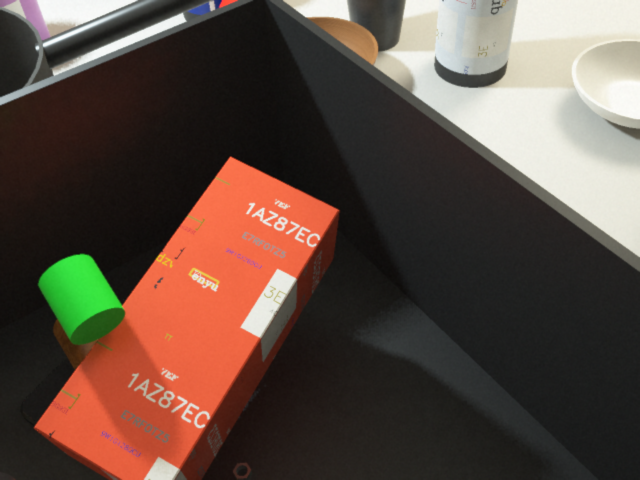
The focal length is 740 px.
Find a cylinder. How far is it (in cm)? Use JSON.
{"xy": [81, 299], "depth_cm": 35.7}
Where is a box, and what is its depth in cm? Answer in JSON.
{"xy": [196, 332], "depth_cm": 38.3}
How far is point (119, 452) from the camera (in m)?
0.353
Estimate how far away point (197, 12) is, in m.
0.766
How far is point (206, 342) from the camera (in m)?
0.380
